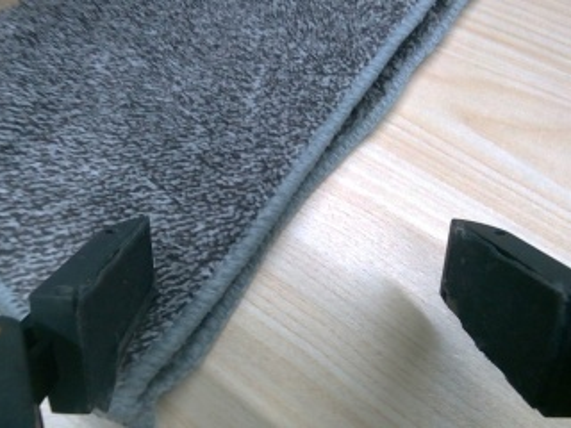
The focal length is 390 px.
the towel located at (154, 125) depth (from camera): 11.7 cm
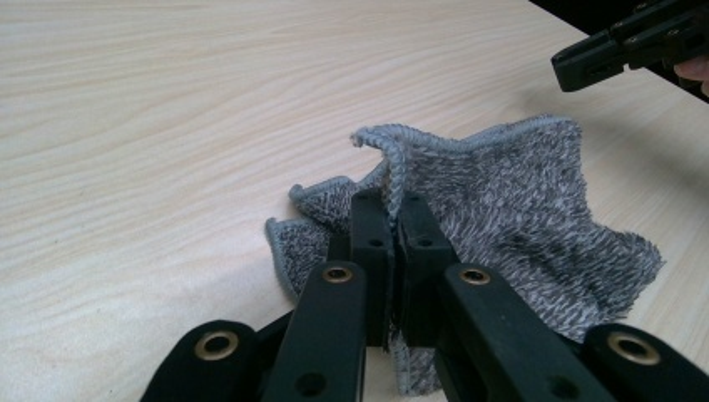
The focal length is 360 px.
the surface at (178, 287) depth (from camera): 15.6 cm
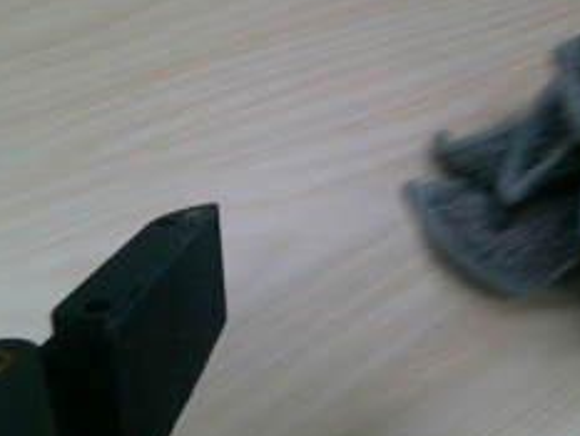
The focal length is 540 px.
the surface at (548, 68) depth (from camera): 24.5 cm
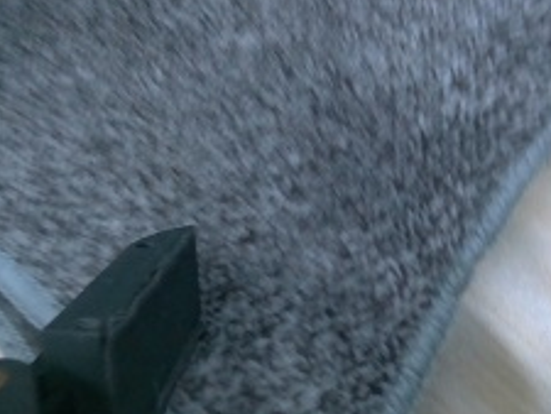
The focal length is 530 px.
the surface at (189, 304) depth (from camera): 8.3 cm
